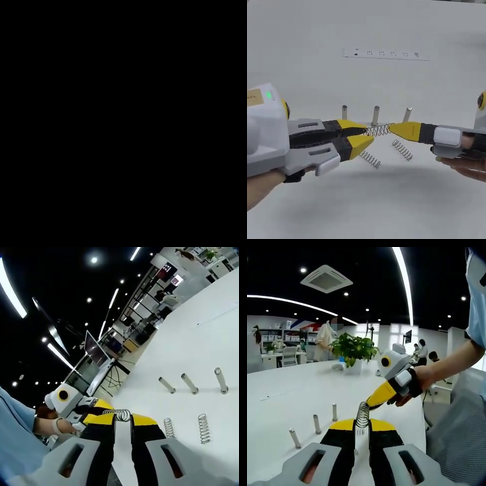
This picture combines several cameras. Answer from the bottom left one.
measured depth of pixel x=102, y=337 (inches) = 211.4
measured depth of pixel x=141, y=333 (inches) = 188.9
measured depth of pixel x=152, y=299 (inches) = 183.7
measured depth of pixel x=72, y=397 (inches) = 9.0
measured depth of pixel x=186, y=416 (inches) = 6.4
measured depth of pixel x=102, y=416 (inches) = 4.0
